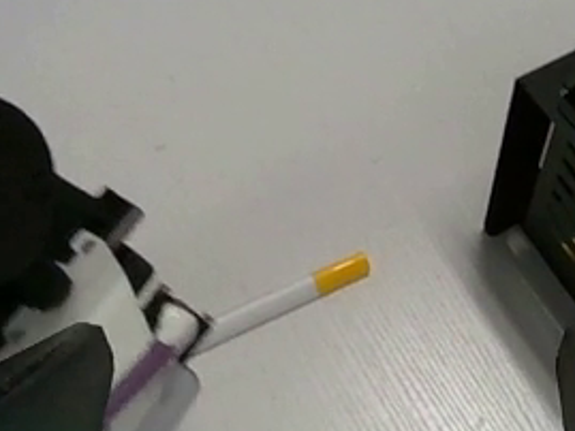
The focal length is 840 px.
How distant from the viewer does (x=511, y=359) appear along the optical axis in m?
0.405

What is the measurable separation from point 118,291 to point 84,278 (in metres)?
0.015

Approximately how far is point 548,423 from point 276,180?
19.4 cm

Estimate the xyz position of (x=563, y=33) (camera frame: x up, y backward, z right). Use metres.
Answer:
(0.111, -0.500, 0.168)

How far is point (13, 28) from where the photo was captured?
543 millimetres

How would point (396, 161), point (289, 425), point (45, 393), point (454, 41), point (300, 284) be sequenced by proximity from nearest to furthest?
point (45, 393), point (289, 425), point (300, 284), point (396, 161), point (454, 41)

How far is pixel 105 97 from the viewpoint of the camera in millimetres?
509

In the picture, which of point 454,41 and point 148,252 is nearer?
point 148,252

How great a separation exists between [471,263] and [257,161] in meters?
0.133

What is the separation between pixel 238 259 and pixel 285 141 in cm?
7.7

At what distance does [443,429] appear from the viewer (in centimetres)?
39.1

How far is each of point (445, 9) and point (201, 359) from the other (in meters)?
0.262

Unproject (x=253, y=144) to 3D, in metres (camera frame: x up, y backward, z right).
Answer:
(0.040, -0.483, -0.018)

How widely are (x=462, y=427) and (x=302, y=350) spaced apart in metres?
0.088

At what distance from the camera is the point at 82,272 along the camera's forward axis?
0.972ft

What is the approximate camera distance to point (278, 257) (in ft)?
1.462

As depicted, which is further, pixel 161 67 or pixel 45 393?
pixel 161 67

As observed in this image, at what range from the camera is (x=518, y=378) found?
0.400 meters

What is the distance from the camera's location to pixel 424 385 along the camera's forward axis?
40.3 centimetres

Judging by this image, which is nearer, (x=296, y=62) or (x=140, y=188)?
(x=140, y=188)

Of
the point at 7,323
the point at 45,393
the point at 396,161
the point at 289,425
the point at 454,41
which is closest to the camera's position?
the point at 45,393

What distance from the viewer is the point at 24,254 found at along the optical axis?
9.54 inches

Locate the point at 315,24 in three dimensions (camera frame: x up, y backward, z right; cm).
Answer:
(11.7, -52.1, 1.8)
